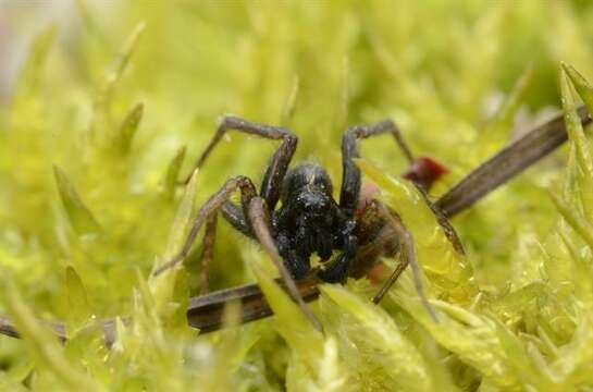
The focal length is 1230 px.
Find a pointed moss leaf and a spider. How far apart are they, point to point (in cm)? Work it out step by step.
Pointed moss leaf: pixel (172, 248), depth ≈ 5.2 cm
Spider: pixel (310, 211), depth ≈ 5.4 cm
Offset across the image ≈ 0.6 cm
Depth offset = 5.4 - 5.2 = 0.2 cm
Straight-line distance = sqrt(offset across the image^2 + depth offset^2) = sqrt(0.6^2 + 0.2^2) = 0.6 cm
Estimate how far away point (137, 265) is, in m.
0.059
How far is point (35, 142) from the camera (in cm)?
6.7
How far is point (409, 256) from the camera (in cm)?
5.0
